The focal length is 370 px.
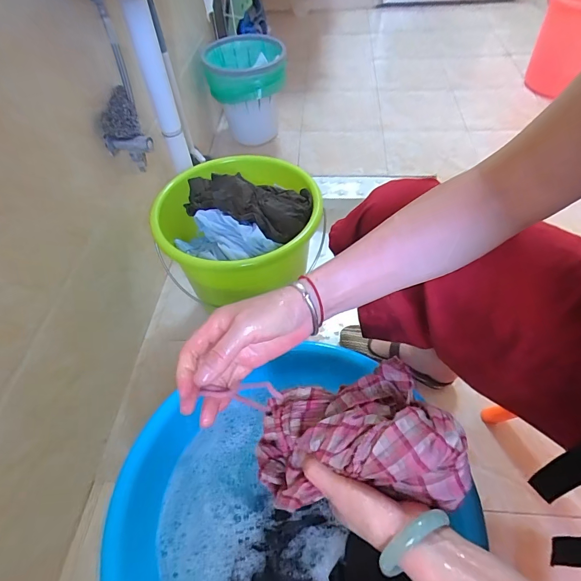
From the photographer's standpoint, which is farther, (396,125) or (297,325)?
(396,125)

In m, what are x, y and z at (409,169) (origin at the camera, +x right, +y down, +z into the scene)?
(0.393, -0.399, 1.210)

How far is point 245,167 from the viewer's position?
2.507ft

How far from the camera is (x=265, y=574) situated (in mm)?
516

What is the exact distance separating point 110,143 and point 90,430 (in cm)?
52.9

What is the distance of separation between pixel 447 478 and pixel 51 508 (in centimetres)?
60.1

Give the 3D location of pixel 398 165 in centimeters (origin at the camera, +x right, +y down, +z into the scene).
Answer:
(36.0, -41.9, 122.3)

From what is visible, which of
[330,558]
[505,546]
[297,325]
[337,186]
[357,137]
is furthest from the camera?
[357,137]

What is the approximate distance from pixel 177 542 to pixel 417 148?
127.3cm

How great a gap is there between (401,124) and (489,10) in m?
1.14

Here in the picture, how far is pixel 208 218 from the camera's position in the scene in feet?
2.25

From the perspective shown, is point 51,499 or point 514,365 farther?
point 51,499

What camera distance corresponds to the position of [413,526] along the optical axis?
281mm

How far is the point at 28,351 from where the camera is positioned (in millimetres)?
523

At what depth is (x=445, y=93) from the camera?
150.8 cm

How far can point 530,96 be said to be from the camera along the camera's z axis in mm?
1465

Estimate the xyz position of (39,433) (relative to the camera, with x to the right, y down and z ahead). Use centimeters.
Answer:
(-37.2, 21.1, 54.2)

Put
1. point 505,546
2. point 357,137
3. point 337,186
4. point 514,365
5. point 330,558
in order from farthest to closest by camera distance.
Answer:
point 357,137, point 337,186, point 505,546, point 330,558, point 514,365

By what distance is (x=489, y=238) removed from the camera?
342 millimetres

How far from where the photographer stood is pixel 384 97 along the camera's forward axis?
1.46m

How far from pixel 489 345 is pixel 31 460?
0.65 m

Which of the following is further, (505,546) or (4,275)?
(505,546)

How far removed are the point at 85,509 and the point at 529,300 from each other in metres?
0.78
